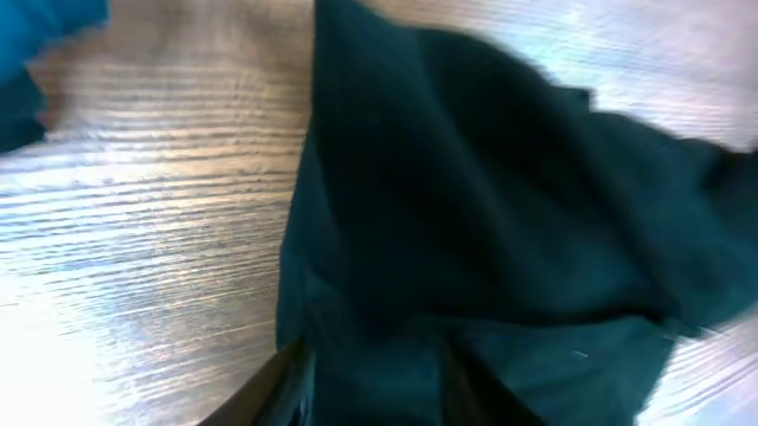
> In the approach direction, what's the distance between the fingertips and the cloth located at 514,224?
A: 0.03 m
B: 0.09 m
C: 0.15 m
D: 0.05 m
B
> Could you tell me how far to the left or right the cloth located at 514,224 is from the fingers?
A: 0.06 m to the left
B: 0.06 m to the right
B
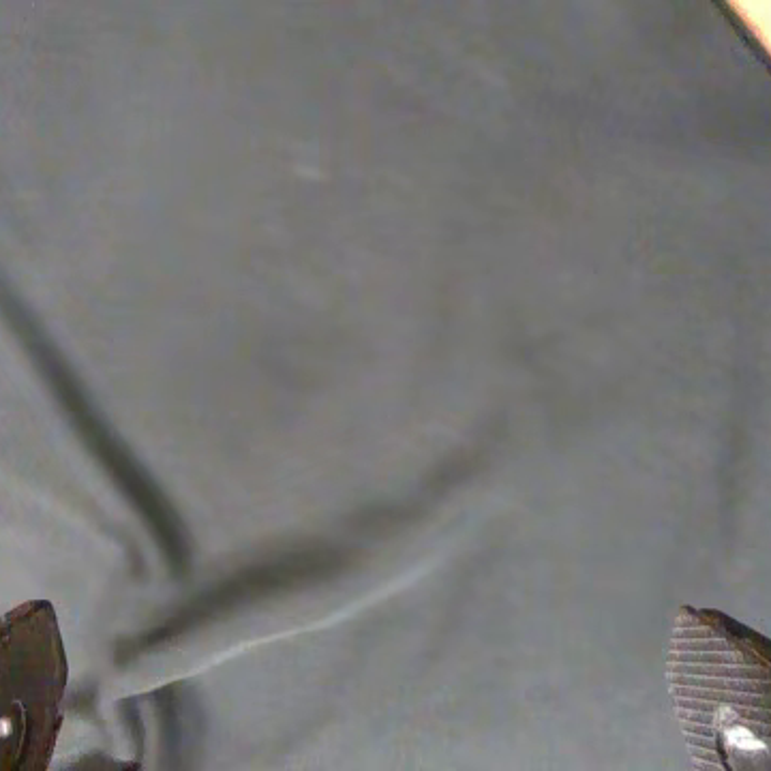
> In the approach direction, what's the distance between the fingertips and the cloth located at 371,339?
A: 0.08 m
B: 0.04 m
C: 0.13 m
C
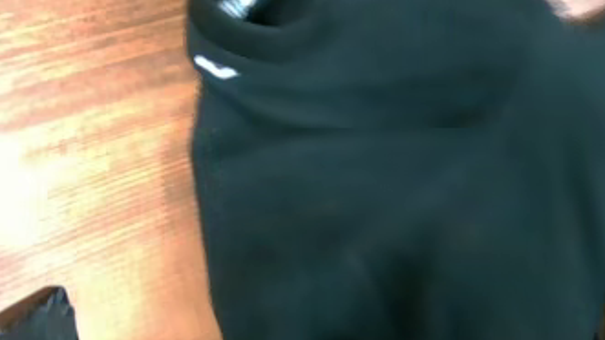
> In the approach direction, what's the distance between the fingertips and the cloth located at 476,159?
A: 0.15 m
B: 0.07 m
A
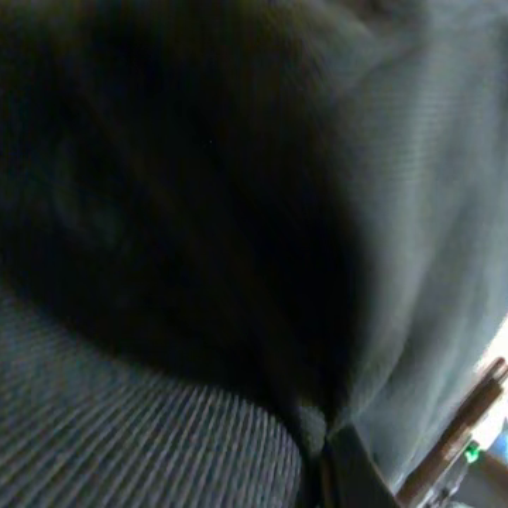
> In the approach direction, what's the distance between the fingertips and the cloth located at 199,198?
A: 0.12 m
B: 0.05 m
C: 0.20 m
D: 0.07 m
B
